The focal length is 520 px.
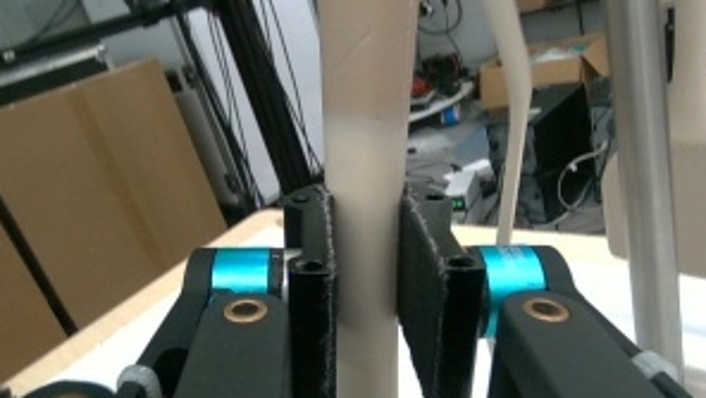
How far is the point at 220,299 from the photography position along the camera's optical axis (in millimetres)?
69

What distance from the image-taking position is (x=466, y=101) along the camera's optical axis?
9.813 feet

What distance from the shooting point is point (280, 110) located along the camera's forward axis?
1.50 meters

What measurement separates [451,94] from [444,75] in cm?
23.9

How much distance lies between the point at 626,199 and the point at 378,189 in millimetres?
174

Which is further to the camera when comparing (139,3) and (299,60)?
(299,60)

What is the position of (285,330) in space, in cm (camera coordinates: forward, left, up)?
(6.2, 0.8, -1.6)

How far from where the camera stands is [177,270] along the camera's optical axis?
0.70 meters

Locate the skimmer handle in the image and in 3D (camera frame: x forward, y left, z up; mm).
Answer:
(366, 103), at (81, -2, 15)

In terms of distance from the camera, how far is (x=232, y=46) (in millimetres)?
1443

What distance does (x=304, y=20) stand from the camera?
7.957ft

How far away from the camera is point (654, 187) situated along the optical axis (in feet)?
0.69

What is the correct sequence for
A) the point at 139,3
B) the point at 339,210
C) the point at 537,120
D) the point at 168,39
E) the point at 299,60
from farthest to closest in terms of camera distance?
the point at 299,60
the point at 168,39
the point at 537,120
the point at 139,3
the point at 339,210

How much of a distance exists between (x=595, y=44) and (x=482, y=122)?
60.9 cm

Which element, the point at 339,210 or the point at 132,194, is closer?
the point at 339,210

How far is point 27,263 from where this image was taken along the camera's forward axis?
1.72 metres

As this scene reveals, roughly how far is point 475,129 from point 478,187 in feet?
2.84

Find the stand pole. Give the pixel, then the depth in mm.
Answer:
(638, 163), 210 mm

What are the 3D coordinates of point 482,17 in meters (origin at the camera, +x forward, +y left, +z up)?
(3.194, -0.770, 1.087)
